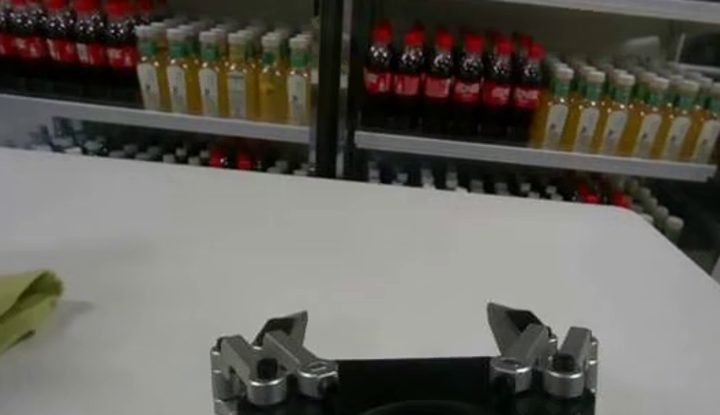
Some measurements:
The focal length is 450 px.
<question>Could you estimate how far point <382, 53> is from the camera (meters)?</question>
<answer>Maybe 1.047 meters.</answer>
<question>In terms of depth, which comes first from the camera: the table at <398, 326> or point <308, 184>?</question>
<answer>The table at <398, 326>.</answer>
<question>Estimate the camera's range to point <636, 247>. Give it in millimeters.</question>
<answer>Looks like 517 millimeters.</answer>
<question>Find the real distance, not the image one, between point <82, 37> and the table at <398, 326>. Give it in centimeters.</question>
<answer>About 112.3 centimeters, straight-line.</answer>
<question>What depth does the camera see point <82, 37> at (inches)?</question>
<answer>It's roughly 43.7 inches from the lens.</answer>
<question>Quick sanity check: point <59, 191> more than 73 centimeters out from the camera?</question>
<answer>No</answer>
